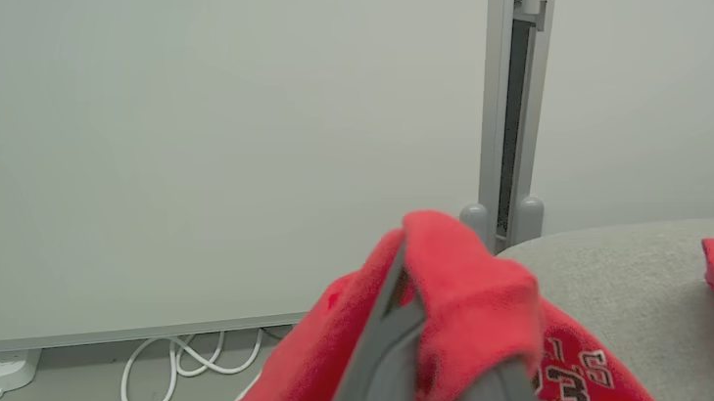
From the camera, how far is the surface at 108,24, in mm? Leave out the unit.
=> 546
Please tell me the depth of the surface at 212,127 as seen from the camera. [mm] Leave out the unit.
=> 598
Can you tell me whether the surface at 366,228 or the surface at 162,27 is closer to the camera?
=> surface at 162,27
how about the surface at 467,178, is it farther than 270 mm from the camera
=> Yep.
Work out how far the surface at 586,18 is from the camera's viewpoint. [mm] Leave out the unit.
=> 538
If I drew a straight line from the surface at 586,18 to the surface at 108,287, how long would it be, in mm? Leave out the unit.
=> 708
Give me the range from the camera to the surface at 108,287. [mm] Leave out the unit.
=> 701
